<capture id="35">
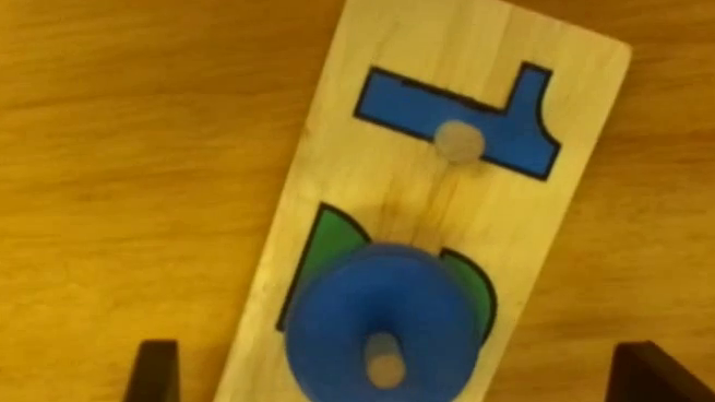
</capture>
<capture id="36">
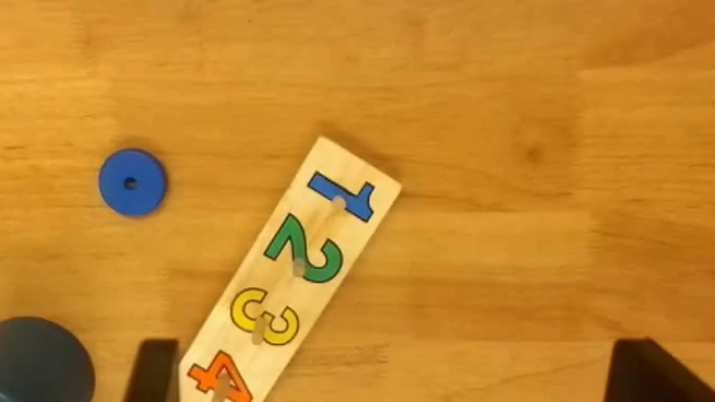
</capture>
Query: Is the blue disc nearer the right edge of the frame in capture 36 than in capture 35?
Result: No
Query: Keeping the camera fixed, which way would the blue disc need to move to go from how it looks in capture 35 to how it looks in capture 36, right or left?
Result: Left
